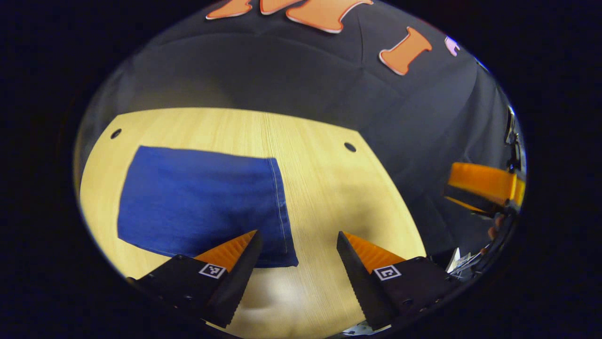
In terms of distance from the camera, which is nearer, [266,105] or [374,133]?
[266,105]

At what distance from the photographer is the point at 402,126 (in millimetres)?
622

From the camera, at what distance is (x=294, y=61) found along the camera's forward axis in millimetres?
290

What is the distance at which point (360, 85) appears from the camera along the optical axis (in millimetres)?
398

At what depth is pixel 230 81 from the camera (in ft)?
0.97

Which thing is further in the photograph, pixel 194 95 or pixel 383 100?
pixel 383 100

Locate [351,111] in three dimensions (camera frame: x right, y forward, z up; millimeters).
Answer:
(177, 509, 258)

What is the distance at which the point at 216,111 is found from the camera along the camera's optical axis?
14.33 inches

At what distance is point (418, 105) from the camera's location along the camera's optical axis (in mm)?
495

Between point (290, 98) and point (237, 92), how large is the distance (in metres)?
0.16

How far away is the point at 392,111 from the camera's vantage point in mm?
529

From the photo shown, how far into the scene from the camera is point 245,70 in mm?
279

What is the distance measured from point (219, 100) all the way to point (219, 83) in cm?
6.8

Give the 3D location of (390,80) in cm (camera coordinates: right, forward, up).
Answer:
(30.6, 37.4, 37.1)

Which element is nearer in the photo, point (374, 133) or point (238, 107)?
point (238, 107)

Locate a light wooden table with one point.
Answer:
[324, 188]

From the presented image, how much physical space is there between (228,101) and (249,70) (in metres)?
0.12

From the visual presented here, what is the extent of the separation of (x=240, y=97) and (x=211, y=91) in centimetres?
9.0
